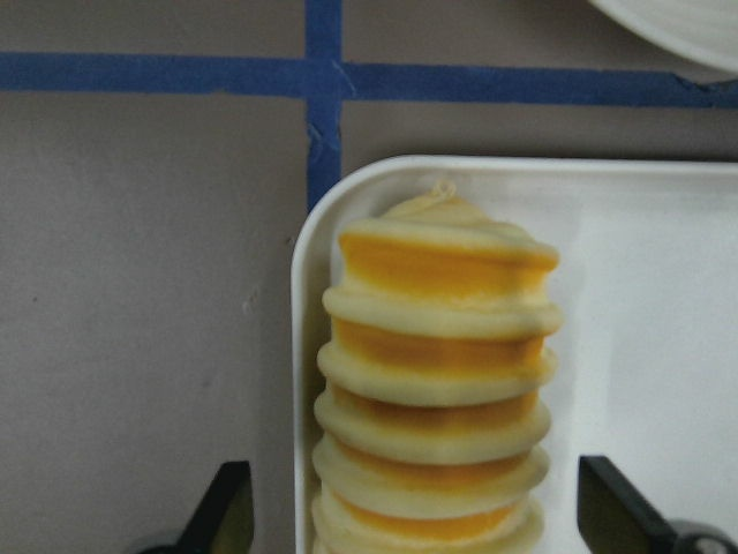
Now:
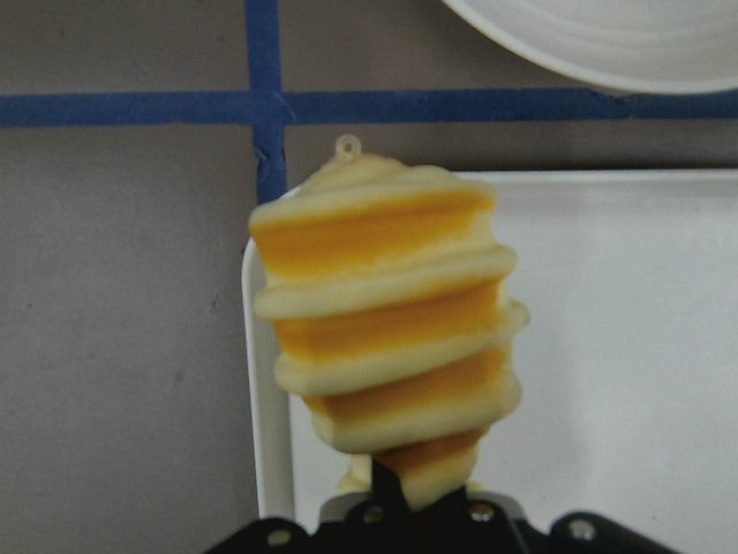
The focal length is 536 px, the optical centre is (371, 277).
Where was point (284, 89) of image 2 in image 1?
[344, 59]
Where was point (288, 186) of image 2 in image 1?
[343, 170]
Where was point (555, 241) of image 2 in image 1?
[629, 238]
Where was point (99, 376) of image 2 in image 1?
[114, 381]
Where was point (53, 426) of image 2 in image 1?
[57, 437]
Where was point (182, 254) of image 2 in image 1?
[218, 243]
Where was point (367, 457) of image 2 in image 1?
moved
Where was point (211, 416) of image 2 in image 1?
[241, 426]
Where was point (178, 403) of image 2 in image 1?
[204, 411]
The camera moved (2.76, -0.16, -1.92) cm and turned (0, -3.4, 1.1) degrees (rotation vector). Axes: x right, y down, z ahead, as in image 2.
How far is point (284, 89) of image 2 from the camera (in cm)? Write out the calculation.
In image 1: (344, 59)
Lens distortion: small
With the camera's turn undone = (344, 59) rotated by (0, 3.4, -1.1) degrees = (372, 60)
Parallax in x = 372 - 284 = 88 px
Pixels from centre = 372 - 371 = 1 px
Depth = (focal length * move right - pixels from centre * move ahead) / parallax = (536 * 2.76 - 1 * (-1.92)) / 88 = (1479.36 - (-1.92)) / 88 = 1481.28 / 88 = 16.8 cm
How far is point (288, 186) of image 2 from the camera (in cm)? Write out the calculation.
In image 1: (343, 170)
Lens distortion: small
With the camera's turn undone = (343, 170) rotated by (0, 3.4, -1.1) degrees = (373, 170)
Parallax in x = 373 - 288 = 85 px
Pixels from centre = 373 - 371 = 2 px
Depth = (focal length * move right - pixels from centre * move ahead) / parallax = (536 * 2.76 - 2 * (-1.92)) / 85 = (1479.36 - (-3.84)) / 85 = 1483.2 / 85 = 17.4 cm
